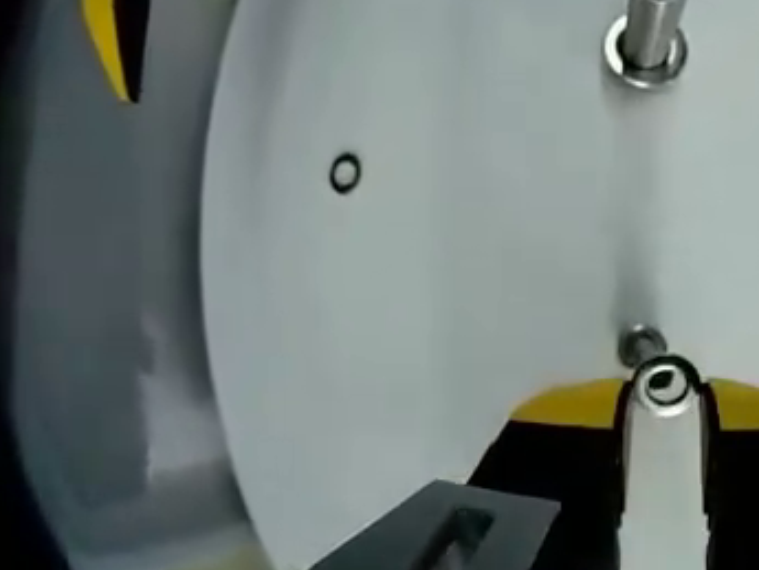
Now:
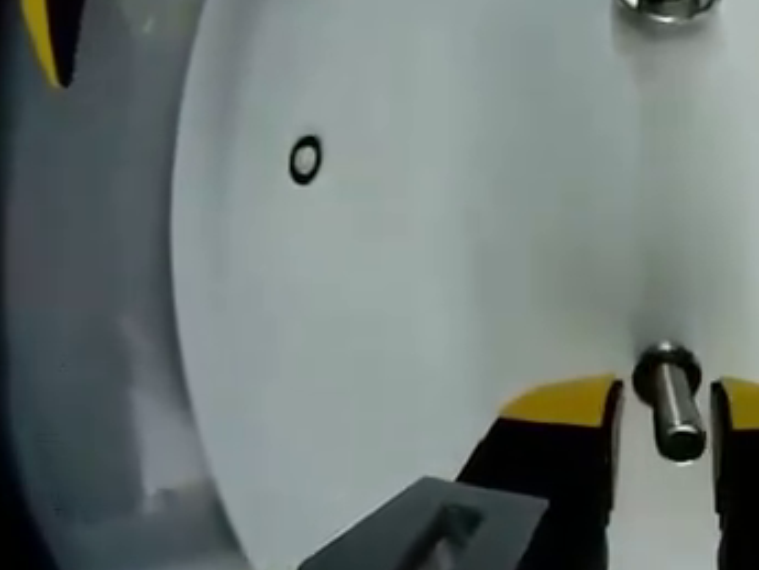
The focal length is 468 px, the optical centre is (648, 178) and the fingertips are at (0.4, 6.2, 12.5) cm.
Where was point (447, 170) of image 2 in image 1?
[469, 192]
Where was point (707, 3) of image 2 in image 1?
[674, 71]
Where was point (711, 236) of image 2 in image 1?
[676, 258]
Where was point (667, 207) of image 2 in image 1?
[642, 233]
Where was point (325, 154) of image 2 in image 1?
[363, 170]
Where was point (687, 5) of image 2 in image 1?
[659, 73]
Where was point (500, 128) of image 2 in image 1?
[512, 161]
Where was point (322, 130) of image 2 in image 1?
[359, 149]
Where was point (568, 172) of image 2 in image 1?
[566, 201]
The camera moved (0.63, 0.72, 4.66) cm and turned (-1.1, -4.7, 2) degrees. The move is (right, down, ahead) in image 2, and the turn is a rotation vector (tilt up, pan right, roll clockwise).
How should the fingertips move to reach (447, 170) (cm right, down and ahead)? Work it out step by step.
Same point in image 1: (469, 192)
Lens distortion: small
Without the rotation = (469, 192) rotated by (1.1, 4.7, -2) degrees = (512, 188)
Shift in x = 512 - 447 = 65 px
Pixels from centre = 512 - 648 = -136 px
Depth = (focal length * move right - pixels from centre * move ahead) / shift = (468 * 0.63 - (-136) * 4.66) / 65 = (294.84 - (-633.76)) / 65 = 928.6 / 65 = 14.3 cm
Right of the camera ~ -6.6 cm
Down from the camera ~ -0.2 cm
Offset = (right, down, depth) - fingertips = (-6.6, -0.2, 14.3) - (0.4, 6.2, 12.5) = (-7.0, -6.4, 1.8) cm
Would closing now pinch that exact spot? no
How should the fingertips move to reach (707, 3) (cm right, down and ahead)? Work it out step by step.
Same point in image 1: (674, 71)
Lens distortion: too large to triangulate
Depth ~ 13.7 cm
Right of the camera ~ 1.8 cm
Down from the camera ~ -5.4 cm
Offset = (right, down, depth) - fingertips = (1.8, -5.4, 13.7) - (0.4, 6.2, 12.5) = (1.4, -11.6, 1.2) cm
Would closing now pinch that exact spot? no
